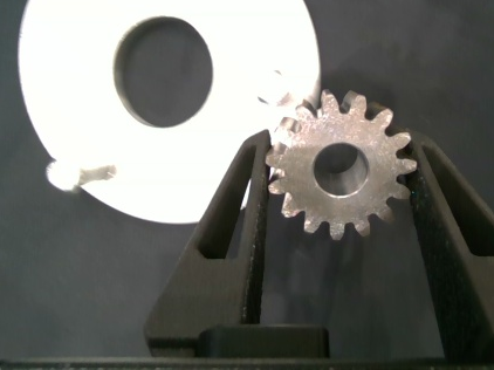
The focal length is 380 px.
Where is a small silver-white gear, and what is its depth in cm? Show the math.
Pixel: (340, 194)
Edge pixels: (282, 124), (388, 199)
Apparent size = sqrt((388 - 282)**2 + (199 - 124)**2) = 130 px
Actual size ~ 3.6 cm
Distance = focal length * actual size / apparent size = 380 * 3.6 / 130 = 10.5 cm
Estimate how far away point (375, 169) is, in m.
0.105
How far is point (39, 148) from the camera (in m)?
0.190
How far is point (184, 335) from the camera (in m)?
0.064
